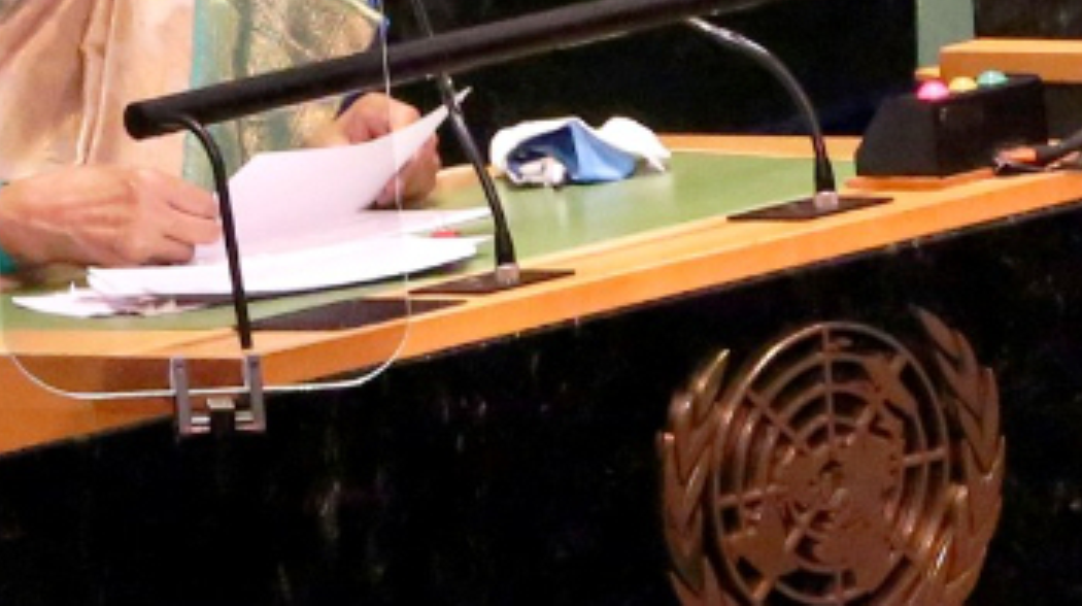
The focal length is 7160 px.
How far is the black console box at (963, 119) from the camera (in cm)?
686.7
